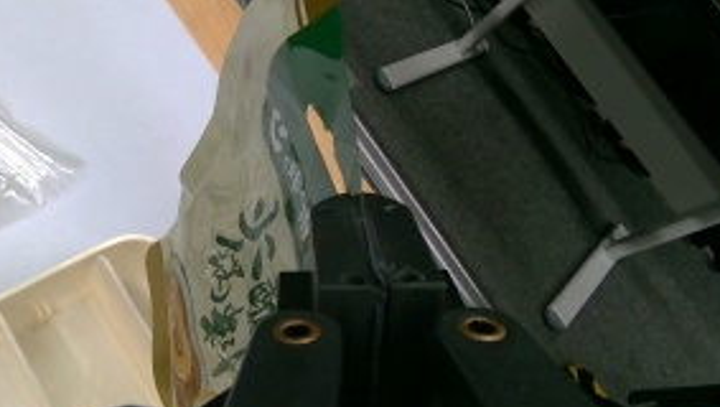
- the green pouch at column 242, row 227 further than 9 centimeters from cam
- yes
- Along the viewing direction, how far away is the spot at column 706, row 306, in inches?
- 76 inches
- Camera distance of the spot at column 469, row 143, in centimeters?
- 162 centimeters
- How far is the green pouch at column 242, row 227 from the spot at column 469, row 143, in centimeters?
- 152 centimeters
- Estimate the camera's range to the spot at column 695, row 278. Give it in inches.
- 78 inches
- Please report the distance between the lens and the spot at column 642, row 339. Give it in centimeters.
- 168 centimeters
